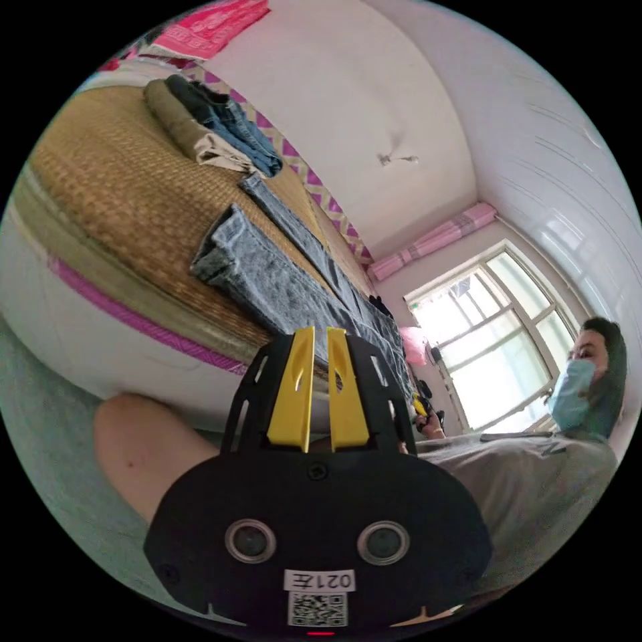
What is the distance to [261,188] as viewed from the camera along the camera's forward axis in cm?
43.2

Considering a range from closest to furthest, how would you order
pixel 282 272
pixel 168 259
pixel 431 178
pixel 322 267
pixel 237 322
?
pixel 168 259
pixel 237 322
pixel 282 272
pixel 322 267
pixel 431 178

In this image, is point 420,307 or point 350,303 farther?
point 420,307

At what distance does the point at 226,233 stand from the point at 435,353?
91.49 inches

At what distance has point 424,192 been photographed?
2.08 metres

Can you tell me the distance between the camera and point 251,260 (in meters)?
0.25

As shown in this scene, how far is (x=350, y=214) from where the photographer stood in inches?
89.63

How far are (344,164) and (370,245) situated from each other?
1.26m

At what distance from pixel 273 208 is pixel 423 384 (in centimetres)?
204.0

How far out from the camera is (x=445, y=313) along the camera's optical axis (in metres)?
2.21

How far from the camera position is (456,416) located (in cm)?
159.2

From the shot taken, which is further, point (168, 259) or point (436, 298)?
point (436, 298)

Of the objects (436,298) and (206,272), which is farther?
(436,298)

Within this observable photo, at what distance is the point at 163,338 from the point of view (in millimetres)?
140

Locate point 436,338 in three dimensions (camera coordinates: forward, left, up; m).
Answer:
(2.160, -1.457, -0.153)

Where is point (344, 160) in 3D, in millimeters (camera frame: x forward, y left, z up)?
(1691, -249, 1926)

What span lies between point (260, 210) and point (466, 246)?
2.98m

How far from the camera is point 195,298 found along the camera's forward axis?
0.15 m

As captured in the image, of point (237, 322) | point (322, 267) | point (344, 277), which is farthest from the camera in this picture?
point (344, 277)

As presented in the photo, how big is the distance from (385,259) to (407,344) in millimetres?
1593

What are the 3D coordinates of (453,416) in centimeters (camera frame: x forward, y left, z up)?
(160.4, -141.3, -97.2)

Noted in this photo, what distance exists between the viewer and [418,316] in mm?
2395

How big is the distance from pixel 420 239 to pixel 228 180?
2891 mm
